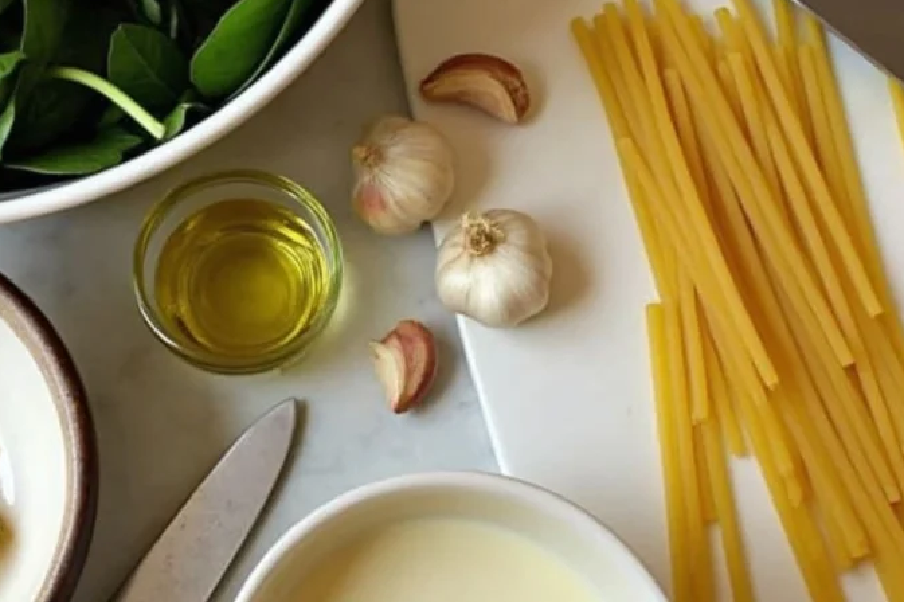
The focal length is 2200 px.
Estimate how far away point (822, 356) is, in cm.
78.5
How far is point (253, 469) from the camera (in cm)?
79.4
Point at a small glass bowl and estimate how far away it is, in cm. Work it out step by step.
Position in the image: (196, 203)
Opposite edges: (161, 340), (298, 187)
Size in the image = √((298 - 161)² + (340 - 187)²) = 205 px
Real size ≈ 7.7 cm
Depth = focal length · real size / size in the image = 2200 · 7.7 / 205 = 82.6 cm
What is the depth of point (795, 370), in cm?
78.7
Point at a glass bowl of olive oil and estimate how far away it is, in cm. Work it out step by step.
Position in the image: (238, 270)
Opposite edges: (139, 289), (340, 251)
Size in the image = √((340 - 139)² + (289 - 251)²) = 205 px
Real size ≈ 7.7 cm
Depth = focal length · real size / size in the image = 2200 · 7.7 / 205 = 82.6 cm
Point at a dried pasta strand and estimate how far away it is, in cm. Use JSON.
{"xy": [795, 133], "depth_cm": 80.0}
